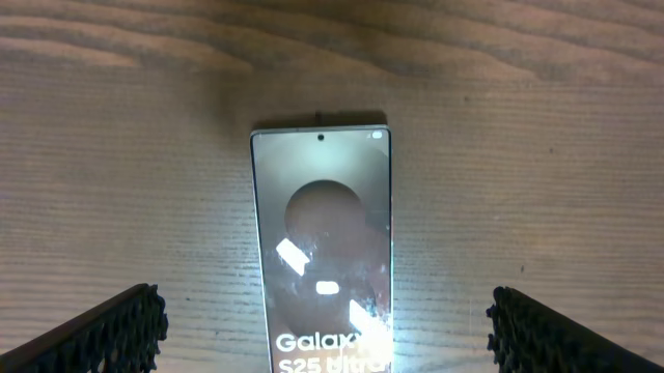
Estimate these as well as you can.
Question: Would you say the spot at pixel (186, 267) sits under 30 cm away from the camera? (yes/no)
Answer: Yes.

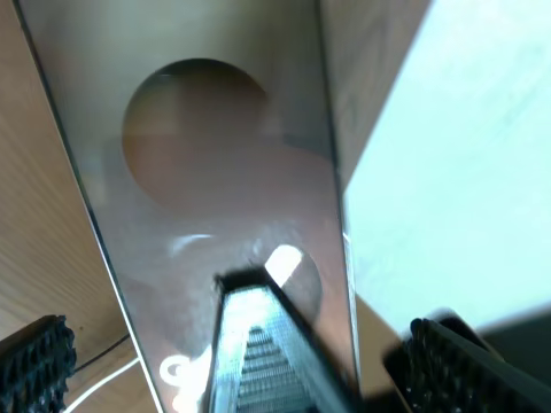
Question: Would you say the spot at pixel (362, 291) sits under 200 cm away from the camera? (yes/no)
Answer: Yes.

